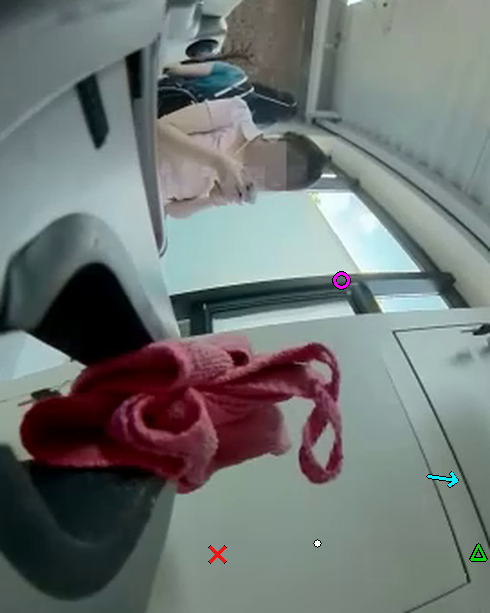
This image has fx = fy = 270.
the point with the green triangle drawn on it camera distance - 10.0 cm.
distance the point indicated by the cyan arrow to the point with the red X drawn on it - 21.0 cm.
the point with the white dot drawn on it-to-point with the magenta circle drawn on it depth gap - 130.3 cm.
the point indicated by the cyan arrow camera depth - 15.0 cm.
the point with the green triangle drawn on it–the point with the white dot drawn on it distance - 14.0 cm.
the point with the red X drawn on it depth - 14.0 cm.
